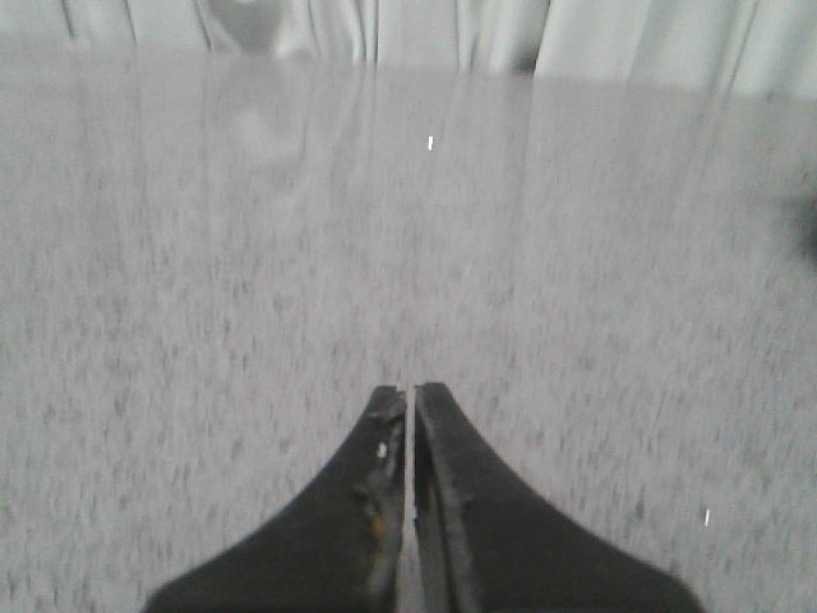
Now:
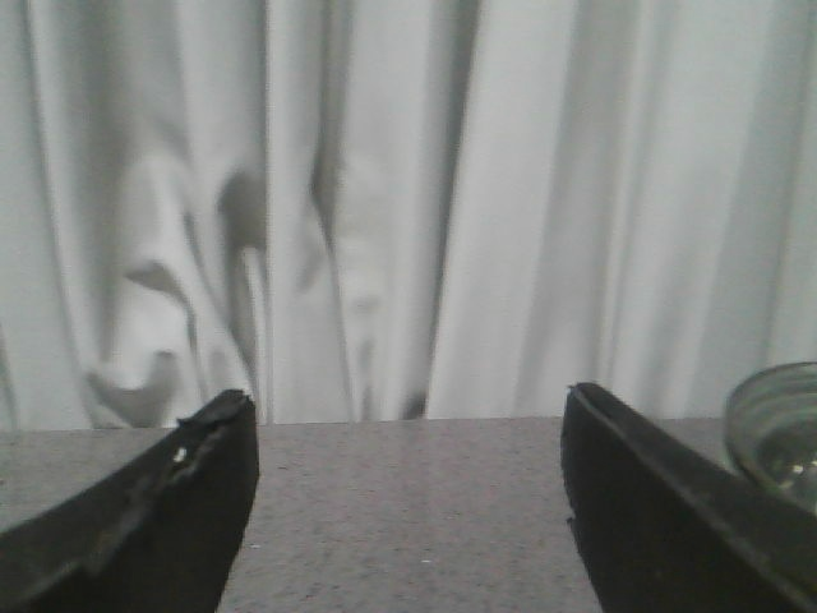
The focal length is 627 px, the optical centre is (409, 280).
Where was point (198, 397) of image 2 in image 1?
[305, 18]
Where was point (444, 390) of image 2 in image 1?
[560, 39]
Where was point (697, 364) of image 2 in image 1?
out of view
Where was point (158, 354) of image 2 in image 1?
out of view
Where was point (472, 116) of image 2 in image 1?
out of view
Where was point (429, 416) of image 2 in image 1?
[539, 72]
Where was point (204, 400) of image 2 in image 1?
[312, 27]
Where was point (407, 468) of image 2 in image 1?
[515, 98]
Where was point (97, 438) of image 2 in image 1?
[211, 51]
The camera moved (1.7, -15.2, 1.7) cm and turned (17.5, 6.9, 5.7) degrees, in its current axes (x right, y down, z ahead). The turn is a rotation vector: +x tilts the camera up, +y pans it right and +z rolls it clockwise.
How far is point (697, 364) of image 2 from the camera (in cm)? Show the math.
Same point in image 1: out of view, so can't triangulate
Estimated depth ≈ 61.9 cm
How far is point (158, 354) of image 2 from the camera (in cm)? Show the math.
Same point in image 1: out of view, so can't triangulate
Estimated depth ≈ 58.2 cm
